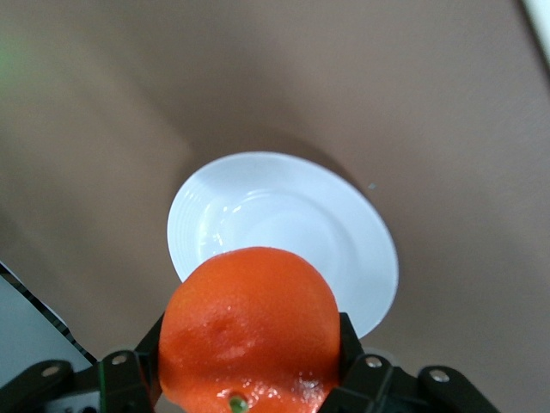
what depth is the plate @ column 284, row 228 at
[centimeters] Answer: 31.4 cm.
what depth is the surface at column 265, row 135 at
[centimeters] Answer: 28.6 cm.
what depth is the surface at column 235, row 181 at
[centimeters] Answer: 28.6 cm.
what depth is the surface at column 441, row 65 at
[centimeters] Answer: 22.5 cm.
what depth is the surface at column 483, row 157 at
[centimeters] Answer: 24.3 cm.
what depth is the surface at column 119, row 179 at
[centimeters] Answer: 35.8 cm.
